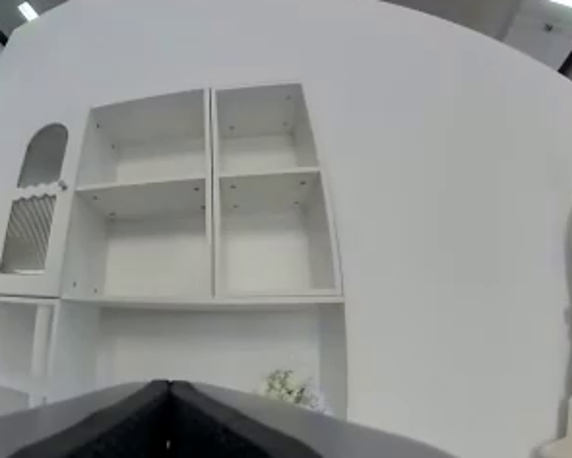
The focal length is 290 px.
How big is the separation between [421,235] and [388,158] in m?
0.282

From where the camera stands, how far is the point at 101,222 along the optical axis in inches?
32.59

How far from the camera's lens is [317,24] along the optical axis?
1.316 meters

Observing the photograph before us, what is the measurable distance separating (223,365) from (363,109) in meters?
1.019

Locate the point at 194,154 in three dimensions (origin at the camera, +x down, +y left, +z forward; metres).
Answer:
(-0.274, 0.315, 1.007)

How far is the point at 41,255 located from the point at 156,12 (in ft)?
5.194

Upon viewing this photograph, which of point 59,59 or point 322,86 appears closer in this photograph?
point 322,86

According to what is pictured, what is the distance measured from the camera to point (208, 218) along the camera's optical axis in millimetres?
692

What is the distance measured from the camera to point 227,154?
1.042 m

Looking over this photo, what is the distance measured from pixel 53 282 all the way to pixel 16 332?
323mm

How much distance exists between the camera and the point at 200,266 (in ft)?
2.877

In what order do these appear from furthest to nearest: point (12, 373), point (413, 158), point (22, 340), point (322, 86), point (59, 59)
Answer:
point (59, 59) → point (322, 86) → point (413, 158) → point (22, 340) → point (12, 373)

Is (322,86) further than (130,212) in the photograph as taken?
Yes

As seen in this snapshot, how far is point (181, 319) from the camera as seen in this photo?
84.7 cm

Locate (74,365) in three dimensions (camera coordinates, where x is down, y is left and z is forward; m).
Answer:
(0.384, 0.546, 0.602)

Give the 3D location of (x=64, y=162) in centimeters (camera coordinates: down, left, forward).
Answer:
(-21.5, 63.9, 69.1)

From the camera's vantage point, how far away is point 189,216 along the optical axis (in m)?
0.928

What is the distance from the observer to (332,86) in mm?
1159

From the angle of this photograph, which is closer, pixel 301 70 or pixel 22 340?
pixel 22 340

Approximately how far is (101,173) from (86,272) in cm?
35.6

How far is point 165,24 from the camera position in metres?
1.339

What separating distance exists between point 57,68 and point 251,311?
1763 mm

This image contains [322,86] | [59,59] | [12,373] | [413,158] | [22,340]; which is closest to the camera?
[12,373]
